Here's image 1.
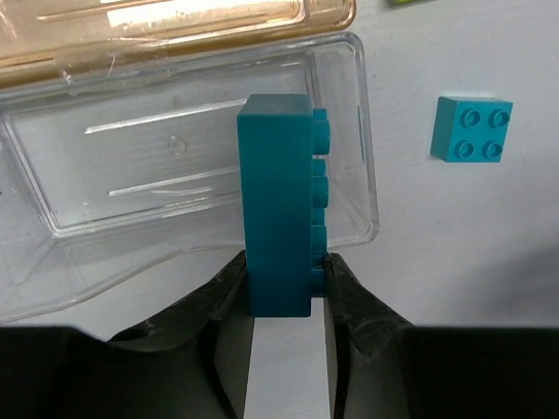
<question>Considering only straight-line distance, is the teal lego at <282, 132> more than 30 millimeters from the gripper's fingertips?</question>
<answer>yes</answer>
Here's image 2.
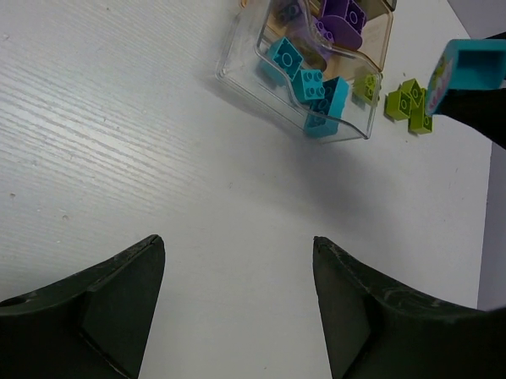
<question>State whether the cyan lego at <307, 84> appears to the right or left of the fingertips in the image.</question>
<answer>right</answer>
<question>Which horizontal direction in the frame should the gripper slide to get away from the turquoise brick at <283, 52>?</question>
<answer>left</answer>
